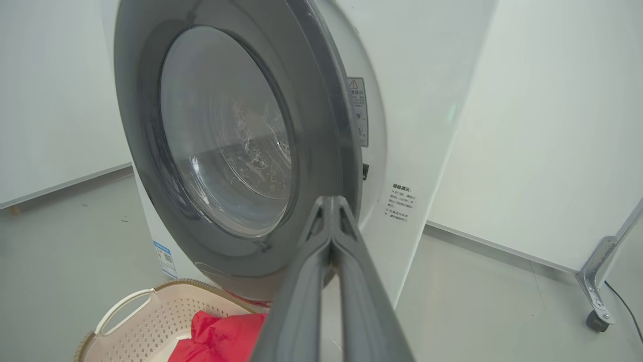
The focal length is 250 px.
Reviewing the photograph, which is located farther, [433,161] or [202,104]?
[202,104]

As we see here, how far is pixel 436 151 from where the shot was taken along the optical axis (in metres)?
0.240

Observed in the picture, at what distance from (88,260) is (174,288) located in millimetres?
398

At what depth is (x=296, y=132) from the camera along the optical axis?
218mm

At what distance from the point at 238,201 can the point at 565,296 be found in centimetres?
98.7

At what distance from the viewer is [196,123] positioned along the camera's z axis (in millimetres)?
399

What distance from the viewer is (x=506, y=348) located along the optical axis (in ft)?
1.865

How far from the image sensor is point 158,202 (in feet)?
1.407

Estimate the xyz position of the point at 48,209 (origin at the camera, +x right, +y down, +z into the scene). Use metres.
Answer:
(-0.940, 0.049, 0.816)

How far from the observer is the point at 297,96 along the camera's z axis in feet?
0.663

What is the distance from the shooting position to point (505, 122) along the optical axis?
64.1 centimetres

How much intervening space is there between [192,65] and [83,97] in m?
0.810

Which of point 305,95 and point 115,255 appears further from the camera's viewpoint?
point 115,255

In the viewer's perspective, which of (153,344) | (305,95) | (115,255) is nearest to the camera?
(305,95)

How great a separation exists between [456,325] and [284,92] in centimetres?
68.6

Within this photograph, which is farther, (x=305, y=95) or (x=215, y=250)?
(x=215, y=250)

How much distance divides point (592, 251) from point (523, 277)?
19.5cm

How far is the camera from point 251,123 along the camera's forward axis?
14.28 inches

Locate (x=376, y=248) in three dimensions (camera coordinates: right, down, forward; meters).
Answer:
(0.070, 0.065, 0.313)

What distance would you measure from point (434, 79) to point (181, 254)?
1.831 feet

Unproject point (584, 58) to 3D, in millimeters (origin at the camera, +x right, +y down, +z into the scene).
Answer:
(587, -304, 516)

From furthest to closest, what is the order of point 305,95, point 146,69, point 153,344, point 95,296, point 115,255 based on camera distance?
point 115,255 → point 95,296 → point 153,344 → point 146,69 → point 305,95

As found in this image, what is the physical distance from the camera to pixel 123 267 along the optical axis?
653 mm
